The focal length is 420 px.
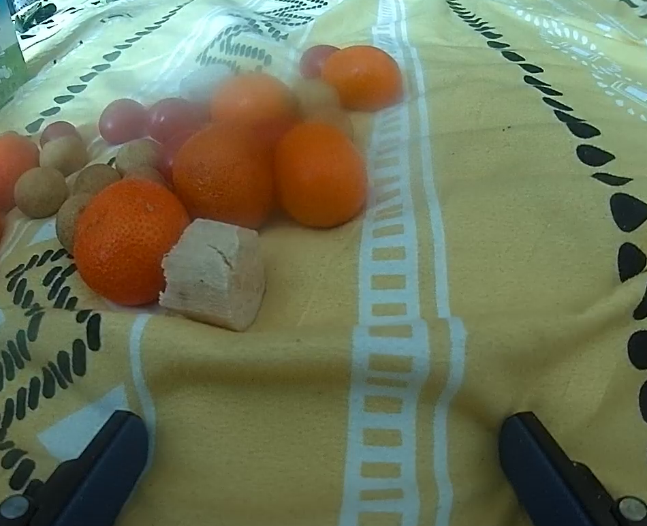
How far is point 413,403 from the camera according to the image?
0.098 metres

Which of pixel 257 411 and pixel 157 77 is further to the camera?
pixel 157 77

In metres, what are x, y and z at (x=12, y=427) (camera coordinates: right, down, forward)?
(-0.096, 0.048, 0.095)

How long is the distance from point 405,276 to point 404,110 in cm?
10.5

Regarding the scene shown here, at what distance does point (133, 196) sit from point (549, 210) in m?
0.136

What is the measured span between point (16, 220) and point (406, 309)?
0.182 m

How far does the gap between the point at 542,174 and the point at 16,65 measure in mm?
459

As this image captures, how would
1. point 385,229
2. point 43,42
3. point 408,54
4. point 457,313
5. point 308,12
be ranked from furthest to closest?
point 43,42 → point 308,12 → point 408,54 → point 385,229 → point 457,313

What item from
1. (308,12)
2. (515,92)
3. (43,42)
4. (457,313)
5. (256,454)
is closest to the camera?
(256,454)

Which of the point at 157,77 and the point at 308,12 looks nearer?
the point at 157,77

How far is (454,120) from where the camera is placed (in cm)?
17.5

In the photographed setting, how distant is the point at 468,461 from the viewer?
0.296 feet

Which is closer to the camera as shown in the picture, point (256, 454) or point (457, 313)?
point (256, 454)

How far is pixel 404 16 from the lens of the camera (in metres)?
0.326

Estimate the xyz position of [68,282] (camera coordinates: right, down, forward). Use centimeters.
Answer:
(-9.1, 0.5, 13.1)

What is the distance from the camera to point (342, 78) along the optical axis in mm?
192

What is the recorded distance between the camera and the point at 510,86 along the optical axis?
0.644 feet

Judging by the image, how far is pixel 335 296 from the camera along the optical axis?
0.123m

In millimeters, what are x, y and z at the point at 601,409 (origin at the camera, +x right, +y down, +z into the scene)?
(75, 37, 89)

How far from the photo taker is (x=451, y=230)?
12.9cm

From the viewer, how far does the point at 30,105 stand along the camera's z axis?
253 mm

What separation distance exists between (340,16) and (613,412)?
14.61 inches

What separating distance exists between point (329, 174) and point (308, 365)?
0.215ft
